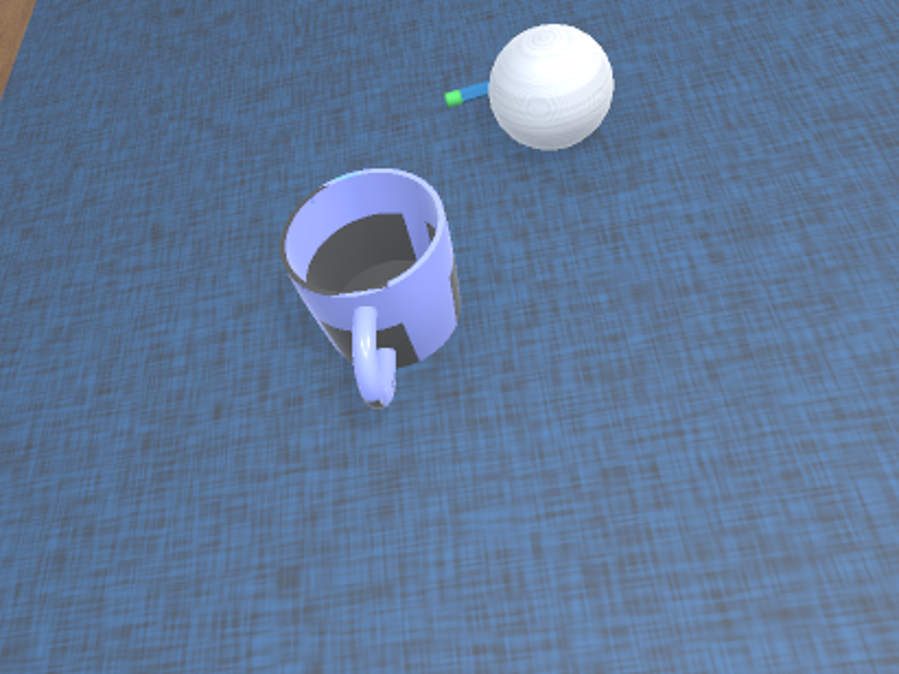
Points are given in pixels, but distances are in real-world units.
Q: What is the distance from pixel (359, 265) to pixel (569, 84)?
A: About 13.7 cm
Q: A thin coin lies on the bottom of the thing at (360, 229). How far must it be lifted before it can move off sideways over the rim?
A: About 5.9 cm
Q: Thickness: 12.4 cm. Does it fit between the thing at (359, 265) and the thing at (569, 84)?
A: No
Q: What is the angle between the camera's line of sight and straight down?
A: About 37°
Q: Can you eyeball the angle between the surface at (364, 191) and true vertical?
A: About 2°
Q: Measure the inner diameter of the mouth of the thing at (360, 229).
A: About 7.0 cm
